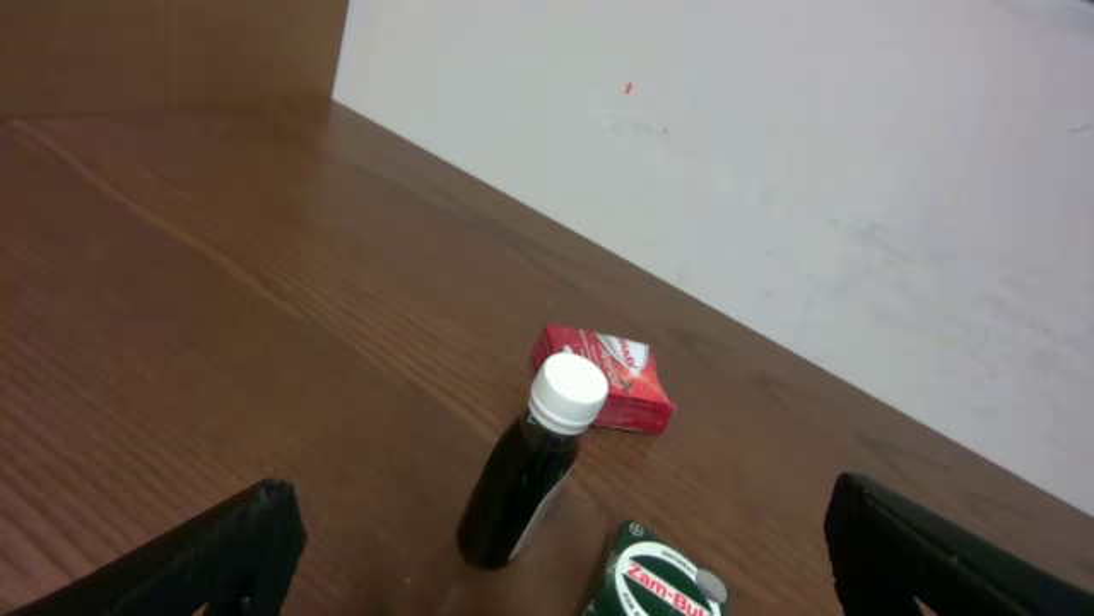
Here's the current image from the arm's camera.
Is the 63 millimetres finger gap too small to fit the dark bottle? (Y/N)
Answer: N
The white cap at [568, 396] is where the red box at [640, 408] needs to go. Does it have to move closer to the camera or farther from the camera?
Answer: closer
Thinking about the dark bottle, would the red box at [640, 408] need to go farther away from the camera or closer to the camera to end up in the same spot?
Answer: closer
